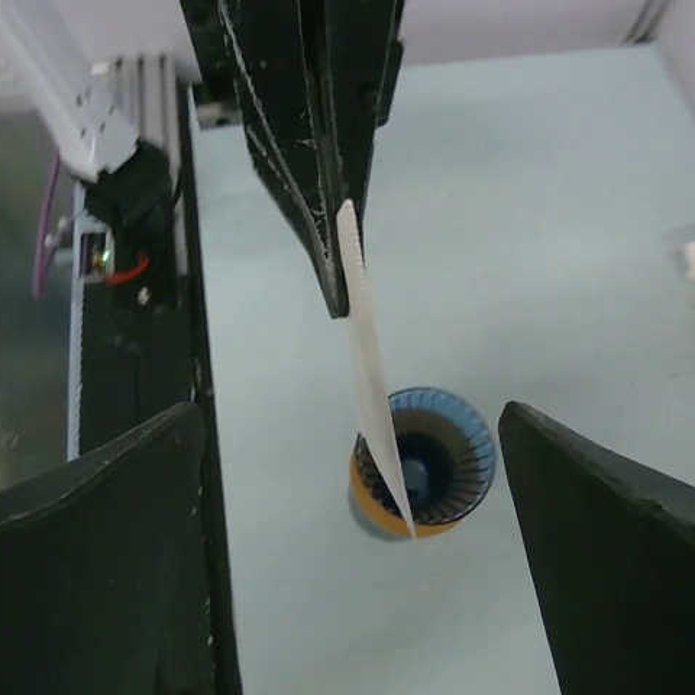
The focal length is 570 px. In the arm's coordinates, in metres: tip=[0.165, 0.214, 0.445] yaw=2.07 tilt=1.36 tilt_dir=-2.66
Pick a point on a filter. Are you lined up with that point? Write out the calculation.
Filter: pixel (446, 448)
Spot straight below the gripper: (324, 573)
Offset right in the picture ≈ 0.090 m
Offset up in the picture ≈ 0.078 m
Picture right, in the arm's axes = (cos(yaw), sin(yaw)) = (cos(2.07), sin(2.07)) = (-0.479, 0.878)
Picture up, in the arm's axes = (-sin(yaw), cos(yaw)) = (-0.878, -0.479)
Move = offset right × picture right + offset up × picture up = 0.090 × (-0.479, 0.878) + 0.078 × (-0.878, -0.479) = (-0.112, 0.042) m
Goal = tip + move = (0.165, 0.214) + (-0.112, 0.042) = (0.053, 0.256) m
Length of the move = √((-0.112)² + 0.042²) = 0.120 m
Lined up (within 0.02 m)? 0.120 ≥ 0.02, so no
